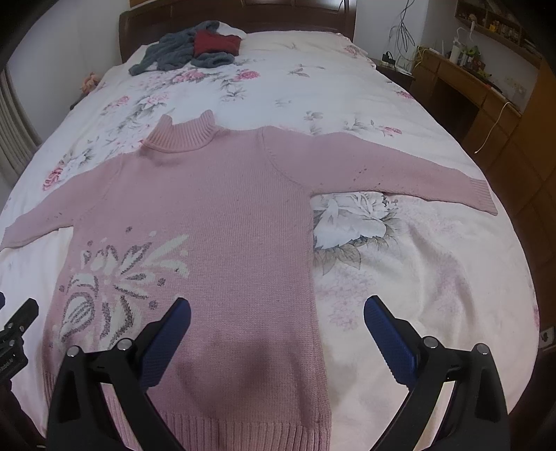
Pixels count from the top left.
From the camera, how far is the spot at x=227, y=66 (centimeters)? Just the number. 69.0
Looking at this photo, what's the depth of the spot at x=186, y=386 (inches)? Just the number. 6.5
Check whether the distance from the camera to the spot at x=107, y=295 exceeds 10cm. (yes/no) Yes
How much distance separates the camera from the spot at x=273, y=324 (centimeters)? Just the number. 20.6
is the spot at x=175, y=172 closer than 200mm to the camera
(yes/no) No
